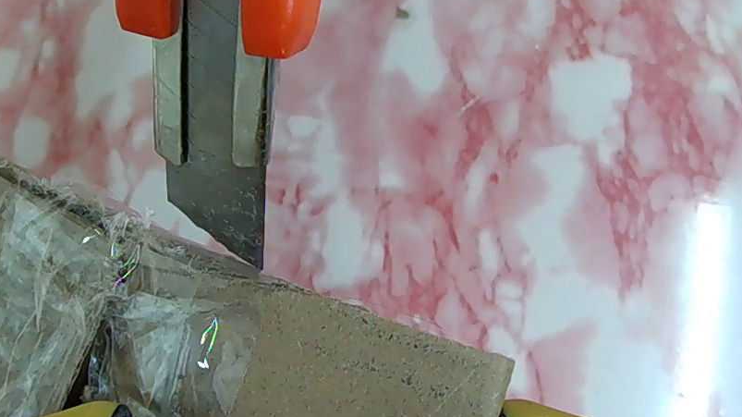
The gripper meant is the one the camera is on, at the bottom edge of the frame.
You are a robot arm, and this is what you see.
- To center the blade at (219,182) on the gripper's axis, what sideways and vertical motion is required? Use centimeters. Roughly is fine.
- You'd move 1 cm to the left and 3 cm up.
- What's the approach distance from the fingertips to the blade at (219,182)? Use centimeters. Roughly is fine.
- Looks like 2 cm.
